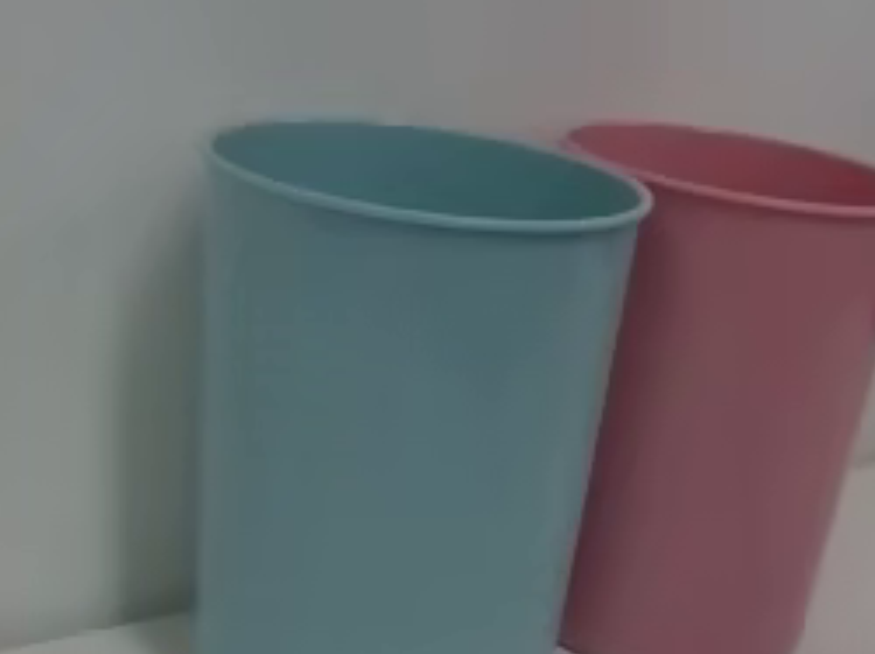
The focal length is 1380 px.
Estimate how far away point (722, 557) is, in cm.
59.3
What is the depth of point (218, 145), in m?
0.495
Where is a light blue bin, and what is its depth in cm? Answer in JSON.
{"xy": [404, 396], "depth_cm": 45.2}
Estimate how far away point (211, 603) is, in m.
0.520
